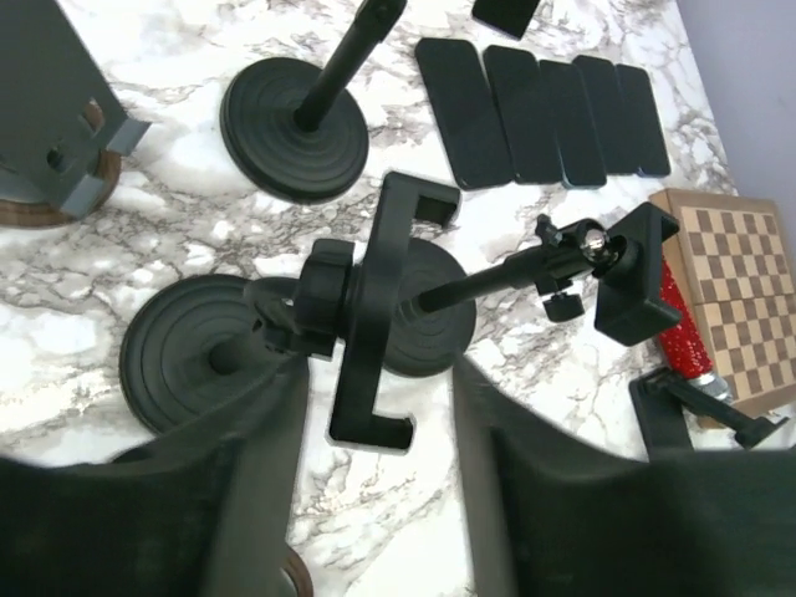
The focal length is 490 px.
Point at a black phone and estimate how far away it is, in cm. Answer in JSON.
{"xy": [460, 98], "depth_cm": 45.8}
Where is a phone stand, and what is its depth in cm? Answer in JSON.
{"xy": [67, 129], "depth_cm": 23.9}
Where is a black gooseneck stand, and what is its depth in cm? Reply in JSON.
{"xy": [294, 129], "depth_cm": 34.9}
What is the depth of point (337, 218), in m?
0.38
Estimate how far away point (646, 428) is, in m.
0.51
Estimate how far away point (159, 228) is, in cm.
30.9
